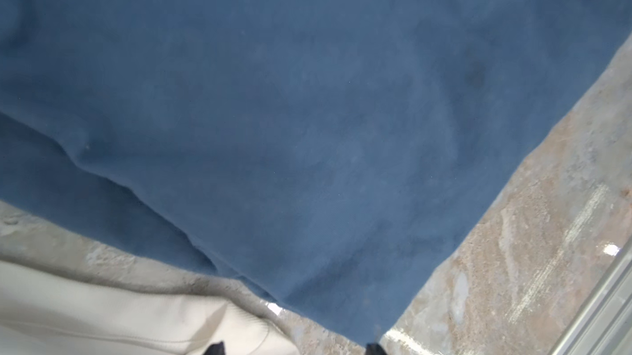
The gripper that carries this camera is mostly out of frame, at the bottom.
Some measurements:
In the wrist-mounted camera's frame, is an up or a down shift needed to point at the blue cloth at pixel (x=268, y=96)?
up
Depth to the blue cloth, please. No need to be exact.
~0.12m
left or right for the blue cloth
left
